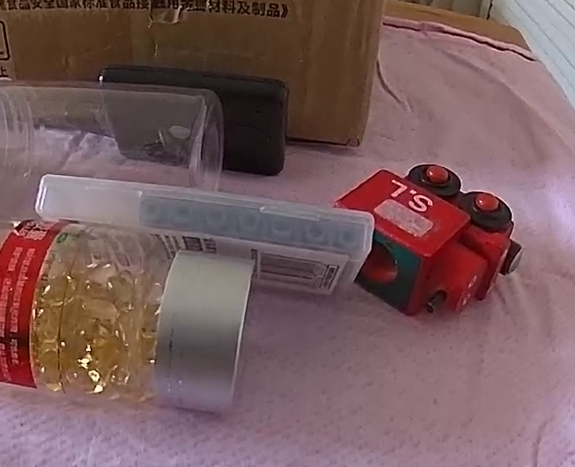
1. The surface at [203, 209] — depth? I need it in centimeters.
16.7
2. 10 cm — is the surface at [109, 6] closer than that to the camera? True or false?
False
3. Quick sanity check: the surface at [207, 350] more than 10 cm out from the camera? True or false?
True
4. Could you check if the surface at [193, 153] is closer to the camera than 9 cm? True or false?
False
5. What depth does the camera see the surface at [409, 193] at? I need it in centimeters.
21.8
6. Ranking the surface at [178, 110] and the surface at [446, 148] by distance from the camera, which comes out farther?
surface at [446, 148]
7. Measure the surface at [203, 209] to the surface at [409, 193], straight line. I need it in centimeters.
8.1
